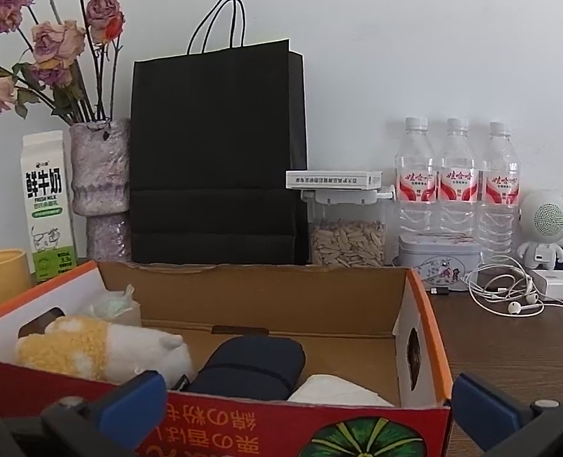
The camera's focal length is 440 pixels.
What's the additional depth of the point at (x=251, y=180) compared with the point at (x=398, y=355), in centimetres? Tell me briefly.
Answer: Around 23.9 cm deeper.
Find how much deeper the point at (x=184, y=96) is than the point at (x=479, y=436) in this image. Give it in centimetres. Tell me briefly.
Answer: Around 50.6 cm deeper.
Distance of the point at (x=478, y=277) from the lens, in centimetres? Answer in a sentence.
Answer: It's 55.2 cm away.
